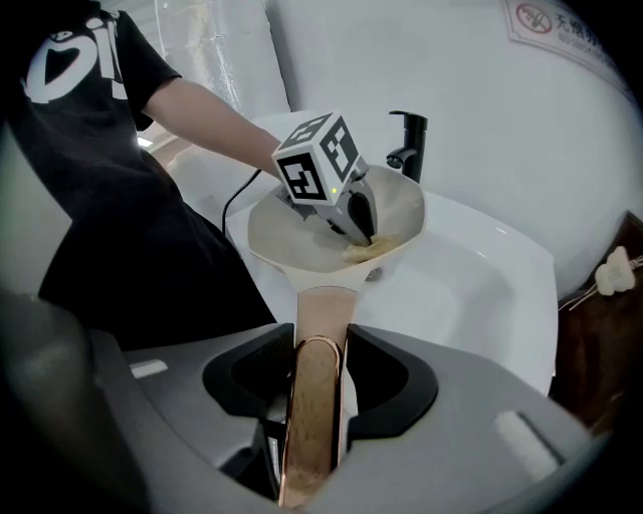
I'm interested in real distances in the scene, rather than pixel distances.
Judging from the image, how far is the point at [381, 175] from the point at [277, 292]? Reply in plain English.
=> The distance separating the point at [381, 175] and the point at [277, 292] is roughly 30.6 centimeters.
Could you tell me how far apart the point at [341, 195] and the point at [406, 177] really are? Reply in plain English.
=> The estimated distance from the point at [406, 177] to the point at [341, 195] is 16.2 centimeters.
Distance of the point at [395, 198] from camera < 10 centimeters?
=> No.
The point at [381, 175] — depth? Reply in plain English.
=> The distance from the camera to the point at [381, 175] is 28.8 centimeters.
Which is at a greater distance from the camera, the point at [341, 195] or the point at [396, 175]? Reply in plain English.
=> Depth comparison of the point at [341, 195] and the point at [396, 175]: the farther is the point at [396, 175].
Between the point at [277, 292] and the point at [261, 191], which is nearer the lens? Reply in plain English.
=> When the point at [261, 191] and the point at [277, 292] are compared by distance to the camera, the closer is the point at [277, 292].
